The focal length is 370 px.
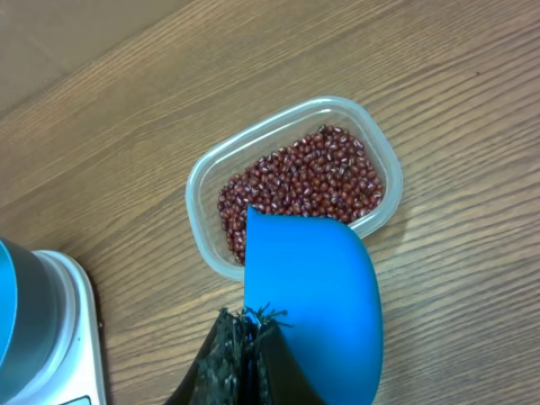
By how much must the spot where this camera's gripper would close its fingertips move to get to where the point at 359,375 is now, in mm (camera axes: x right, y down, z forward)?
(28, 12, 3)

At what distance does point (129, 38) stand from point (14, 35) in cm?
13.9

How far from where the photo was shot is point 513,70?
1.068ft

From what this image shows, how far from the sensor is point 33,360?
0.970ft

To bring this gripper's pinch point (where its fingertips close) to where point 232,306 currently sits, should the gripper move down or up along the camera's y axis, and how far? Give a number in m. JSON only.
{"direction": "down", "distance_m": 0.060}

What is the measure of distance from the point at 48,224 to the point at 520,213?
0.481 meters

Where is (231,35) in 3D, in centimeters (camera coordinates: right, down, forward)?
(-4.7, -20.2, 43.7)

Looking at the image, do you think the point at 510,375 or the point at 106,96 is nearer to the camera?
the point at 510,375

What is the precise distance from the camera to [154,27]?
19.00 inches

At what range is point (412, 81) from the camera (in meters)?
0.350

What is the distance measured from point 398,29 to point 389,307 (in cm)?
27.3

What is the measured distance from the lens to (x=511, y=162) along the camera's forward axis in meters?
0.302

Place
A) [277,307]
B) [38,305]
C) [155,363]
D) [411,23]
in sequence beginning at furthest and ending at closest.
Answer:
[411,23] → [155,363] → [38,305] → [277,307]

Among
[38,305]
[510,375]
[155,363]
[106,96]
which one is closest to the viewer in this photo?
[510,375]

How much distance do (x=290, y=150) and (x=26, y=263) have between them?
9.77 inches

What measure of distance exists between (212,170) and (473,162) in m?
0.219

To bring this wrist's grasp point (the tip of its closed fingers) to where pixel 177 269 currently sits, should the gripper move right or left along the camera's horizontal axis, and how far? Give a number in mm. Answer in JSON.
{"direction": "left", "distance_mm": 88}

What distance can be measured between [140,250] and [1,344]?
0.520 feet

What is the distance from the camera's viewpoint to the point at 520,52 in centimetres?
32.9

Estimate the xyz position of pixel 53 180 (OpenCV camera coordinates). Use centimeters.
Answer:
(-27.4, -2.8, 44.8)

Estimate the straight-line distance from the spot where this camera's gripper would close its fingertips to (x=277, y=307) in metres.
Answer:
0.011

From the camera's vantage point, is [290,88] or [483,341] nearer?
[483,341]

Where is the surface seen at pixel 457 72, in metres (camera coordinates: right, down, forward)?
(0.172, -0.120, 0.340)

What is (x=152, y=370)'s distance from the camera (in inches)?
13.12

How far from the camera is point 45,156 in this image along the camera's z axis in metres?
0.466

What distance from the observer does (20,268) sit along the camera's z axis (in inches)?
11.49

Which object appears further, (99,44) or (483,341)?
(99,44)
